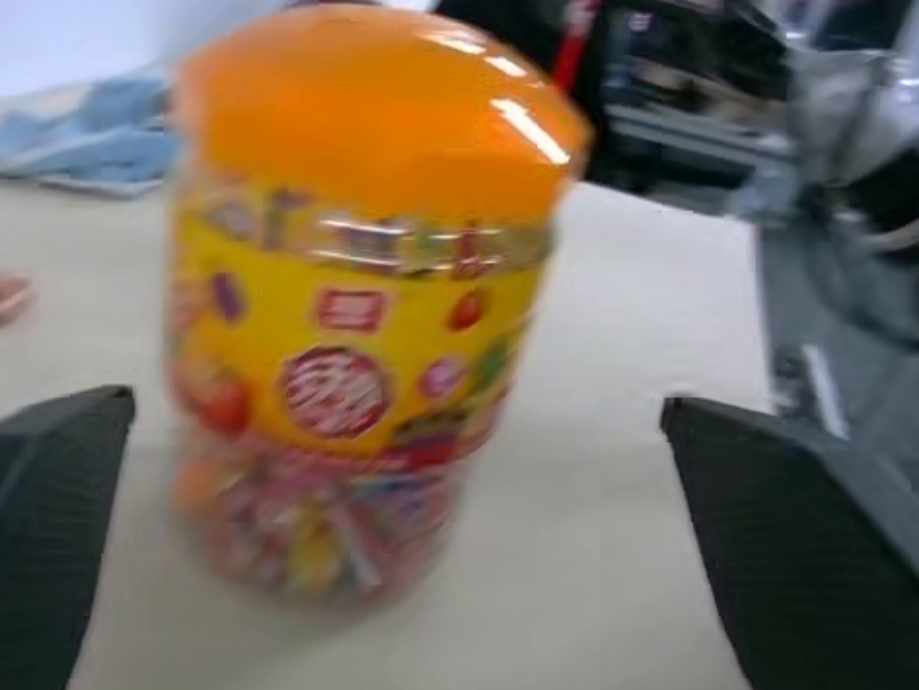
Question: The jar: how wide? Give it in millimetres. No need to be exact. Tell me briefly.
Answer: 117 millimeters

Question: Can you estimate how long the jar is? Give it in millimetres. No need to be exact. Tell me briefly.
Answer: I'd put the jar at 203 millimeters.

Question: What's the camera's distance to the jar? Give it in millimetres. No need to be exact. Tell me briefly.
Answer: Maybe 212 millimeters.

